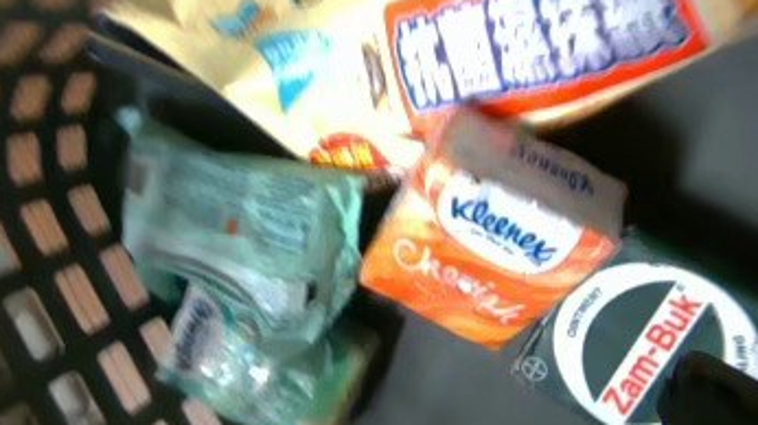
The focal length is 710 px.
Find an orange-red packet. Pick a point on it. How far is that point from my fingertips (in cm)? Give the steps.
Where the fingertips would meet: at (305, 395), depth ~ 9.5 cm
Orange-red packet: at (504, 220), depth ~ 18.6 cm
Ahead = object depth - fingertip depth = 18.6 - 9.5 = 9.1 cm
Right of the fingertips ~ 5.1 cm
Down from the fingertips ~ -1.4 cm
Distance = sqrt(ahead**2 + right**2 + down**2) = sqrt(9.1**2 + 5.1**2 + (-1.4)**2) = 10.5 cm
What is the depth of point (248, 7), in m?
0.20
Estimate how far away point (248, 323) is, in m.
0.25
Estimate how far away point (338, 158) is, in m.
0.23
